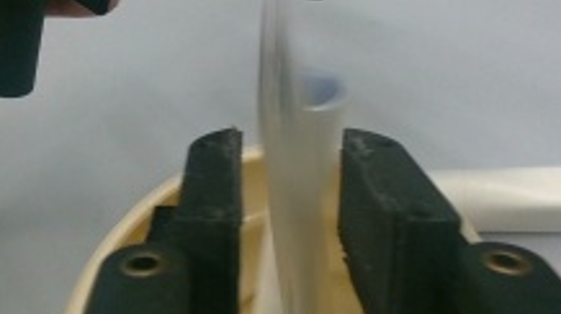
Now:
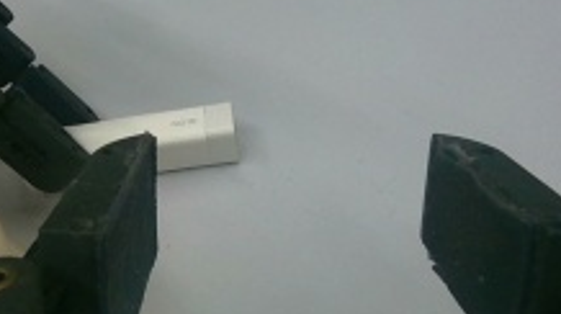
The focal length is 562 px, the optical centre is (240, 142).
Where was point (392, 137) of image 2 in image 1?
out of view
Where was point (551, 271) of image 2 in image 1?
on the gripper
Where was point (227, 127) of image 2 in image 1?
out of view
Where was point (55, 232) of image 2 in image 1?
on the gripper
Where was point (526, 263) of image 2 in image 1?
on the gripper
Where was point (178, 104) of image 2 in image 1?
out of view
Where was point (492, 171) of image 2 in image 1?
on the gripper
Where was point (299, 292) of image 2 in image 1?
out of view
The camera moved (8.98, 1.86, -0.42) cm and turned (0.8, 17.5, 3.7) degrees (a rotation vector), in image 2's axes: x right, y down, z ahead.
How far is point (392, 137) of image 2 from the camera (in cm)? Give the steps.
Match in image 1: out of view, so can't triangulate
Estimated depth ≈ 23.3 cm
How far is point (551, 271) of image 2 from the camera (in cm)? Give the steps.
Match in image 1: it moves with the camera, so can't triangulate
Estimated depth ≈ 7.1 cm
